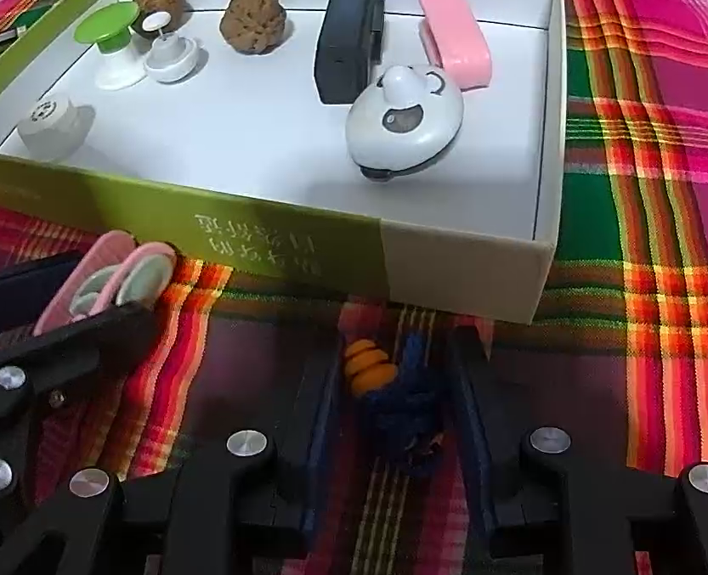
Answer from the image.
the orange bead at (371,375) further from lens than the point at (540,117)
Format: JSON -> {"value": false}
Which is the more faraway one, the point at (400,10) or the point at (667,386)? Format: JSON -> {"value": "point at (400,10)"}
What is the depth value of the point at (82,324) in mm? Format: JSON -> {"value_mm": 118}
